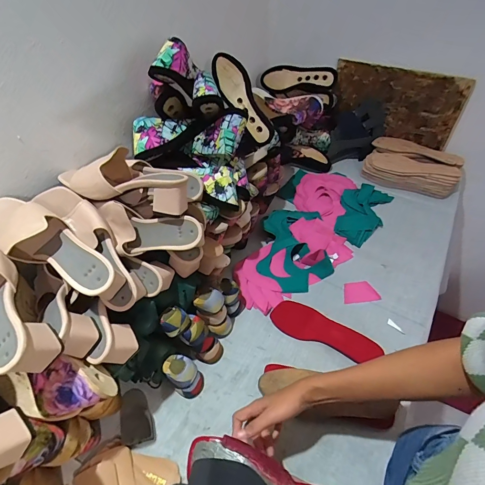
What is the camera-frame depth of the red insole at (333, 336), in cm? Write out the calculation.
Opposite edges: (274, 308), (382, 355)
Actual size parallel to the image plane ~ 25.0 cm
Apparent size = sqrt((382 - 274)**2 + (355 - 308)**2) = 118 px
Focal length ~ 320 px
Distance from the camera = focal length * actual size / apparent size = 320 * 25.0 / 118 = 67.8 cm
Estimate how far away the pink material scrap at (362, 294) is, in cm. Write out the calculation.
Opposite edges: (343, 300), (380, 296)
Actual size parallel to the image plane ~ 8.7 cm
Apparent size = sqrt((380 - 343)**2 + (300 - 296)**2) = 37 px
Distance from the camera = focal length * actual size / apparent size = 320 * 8.7 / 37 = 75.2 cm
